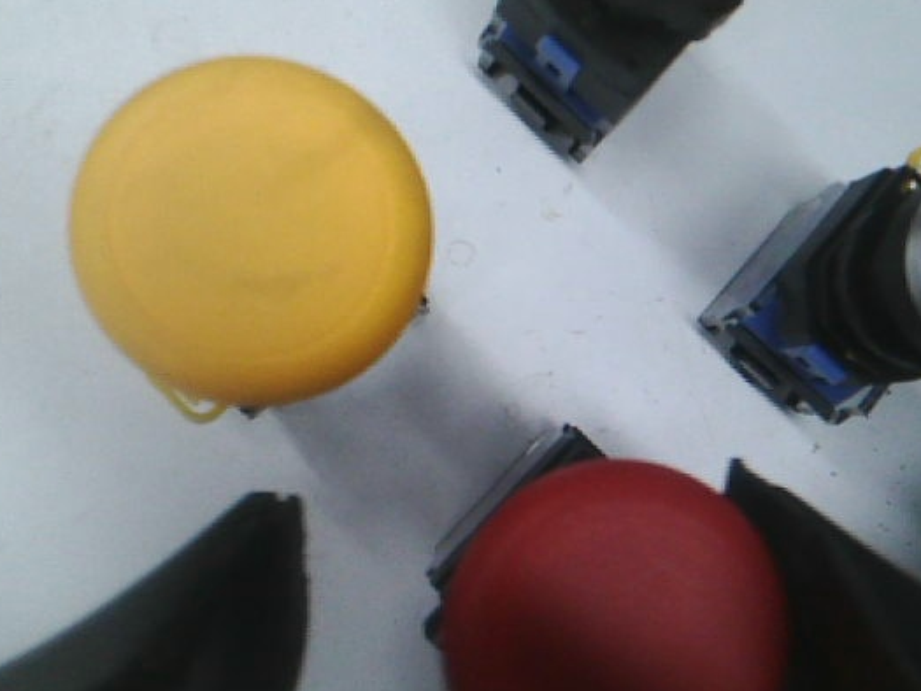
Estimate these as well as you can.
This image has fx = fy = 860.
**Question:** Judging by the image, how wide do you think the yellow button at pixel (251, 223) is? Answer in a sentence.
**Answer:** The yellow button at pixel (251, 223) is approximately 3.7 cm in width.

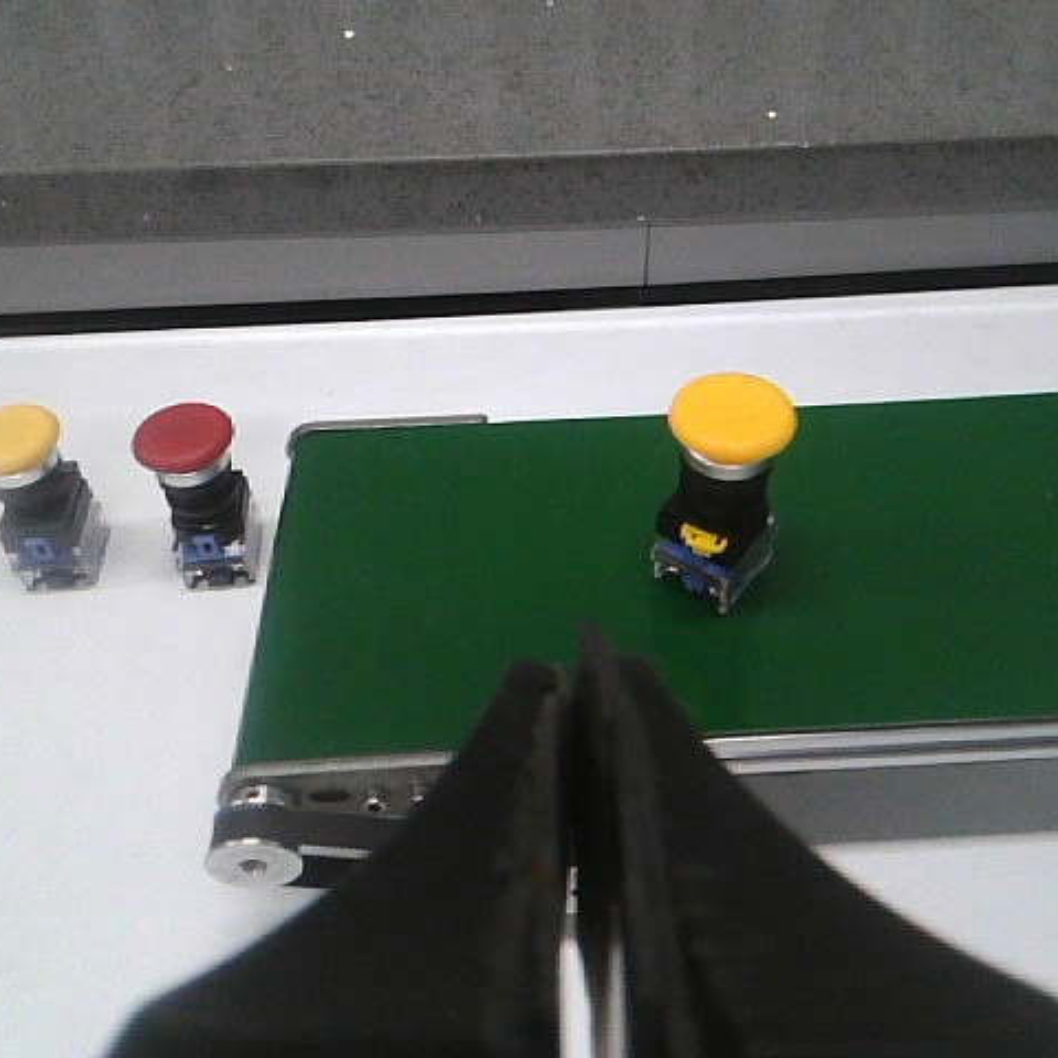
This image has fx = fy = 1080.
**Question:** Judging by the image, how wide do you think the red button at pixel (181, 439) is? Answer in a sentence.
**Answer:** The red button at pixel (181, 439) is approximately 3.7 cm in width.

